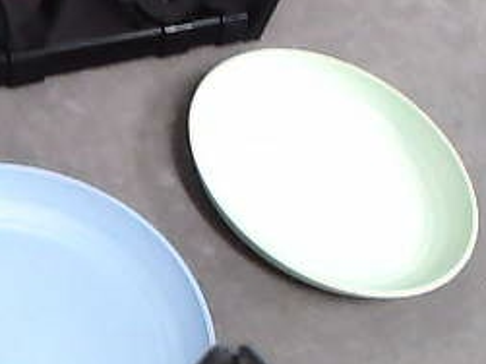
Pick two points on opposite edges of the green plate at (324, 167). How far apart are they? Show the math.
Actual size ≈ 19.7 cm
Edges: (200, 87), (463, 262)
Size in the image = √((463 − 200)² + (262 − 87)²) = 316 px
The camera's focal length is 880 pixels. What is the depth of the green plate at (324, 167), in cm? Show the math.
Depth = focal length × actual size ÷ size in the image = 880 × 19.7 ÷ 316 = 54.9 cm
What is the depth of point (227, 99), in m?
0.569
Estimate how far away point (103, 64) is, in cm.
56.4
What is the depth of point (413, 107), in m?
0.618
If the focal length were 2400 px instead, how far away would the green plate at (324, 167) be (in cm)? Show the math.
Depth = focal length × actual size ÷ size in the image = 2400 × 19.7 ÷ 316 = 149.6 cm
